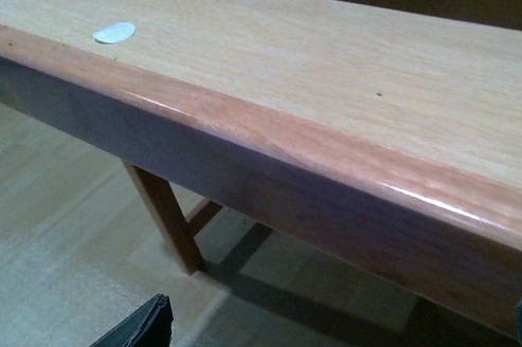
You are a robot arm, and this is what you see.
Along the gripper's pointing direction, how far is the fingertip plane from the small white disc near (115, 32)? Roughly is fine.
19 centimeters
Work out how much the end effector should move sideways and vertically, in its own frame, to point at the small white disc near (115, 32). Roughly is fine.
left: 12 centimeters, up: 4 centimeters
